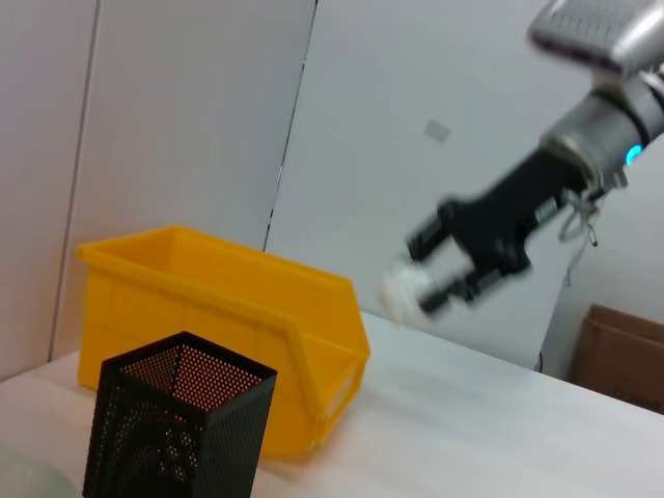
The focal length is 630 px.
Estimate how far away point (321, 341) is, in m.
0.568
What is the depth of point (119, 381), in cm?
33.2
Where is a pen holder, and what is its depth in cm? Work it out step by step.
Pixel: (176, 425)
Edges: (94, 408), (263, 434)
Span in pixels = √((263 − 94)² + (434 − 408)²) = 171 px
Physical span ≈ 9.5 cm
Distance = focal length × physical span / span in pixels = 630 × 9.5 / 171 = 35.0 cm
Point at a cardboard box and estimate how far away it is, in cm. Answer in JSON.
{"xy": [627, 358], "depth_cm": 245.5}
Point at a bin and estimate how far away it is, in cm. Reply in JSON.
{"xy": [218, 310], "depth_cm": 45.4}
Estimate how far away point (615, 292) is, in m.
2.693
